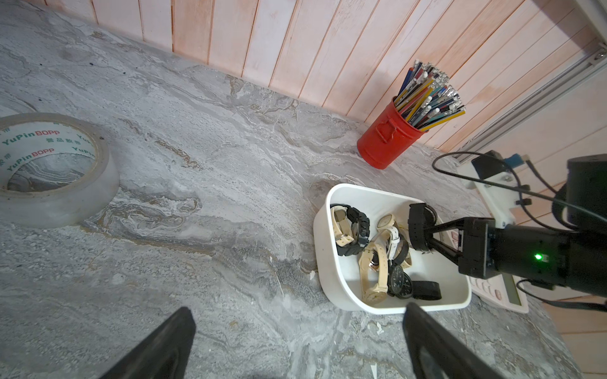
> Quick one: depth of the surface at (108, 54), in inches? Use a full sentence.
In this image, the depth of the surface at (108, 54) is roughly 13.0 inches.
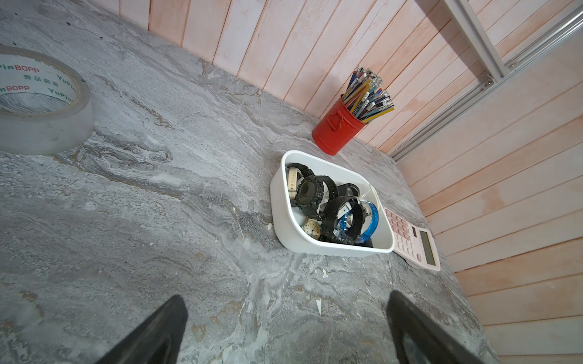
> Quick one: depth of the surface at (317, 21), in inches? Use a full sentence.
In this image, the depth of the surface at (317, 21) is roughly 18.6 inches.
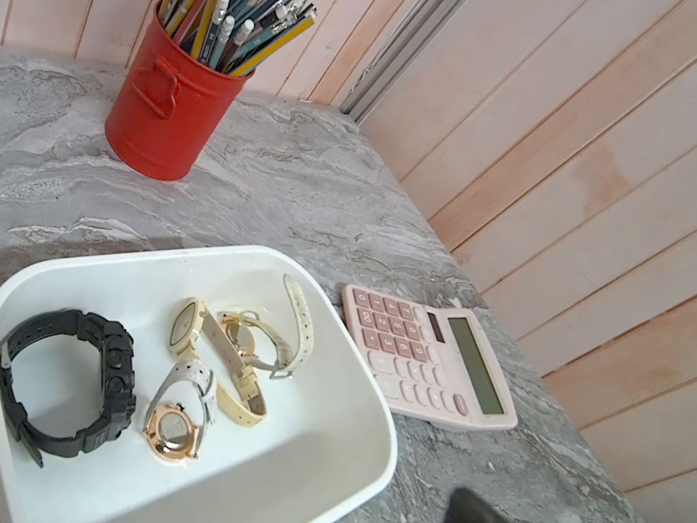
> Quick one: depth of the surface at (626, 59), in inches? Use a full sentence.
In this image, the depth of the surface at (626, 59) is roughly 26.5 inches.
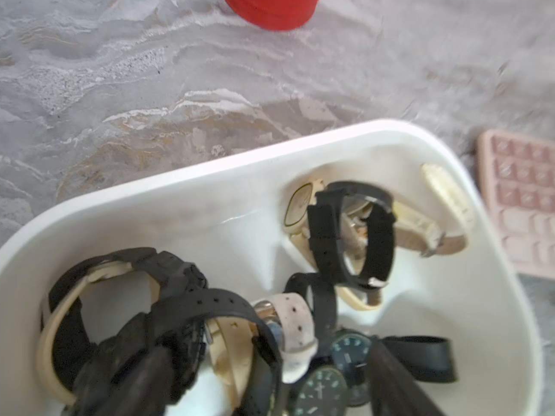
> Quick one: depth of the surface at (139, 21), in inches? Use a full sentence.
In this image, the depth of the surface at (139, 21) is roughly 8.1 inches.
